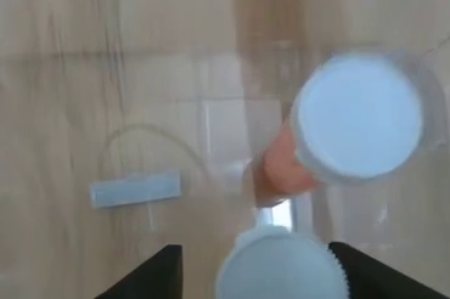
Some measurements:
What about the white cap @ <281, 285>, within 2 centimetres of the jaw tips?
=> No
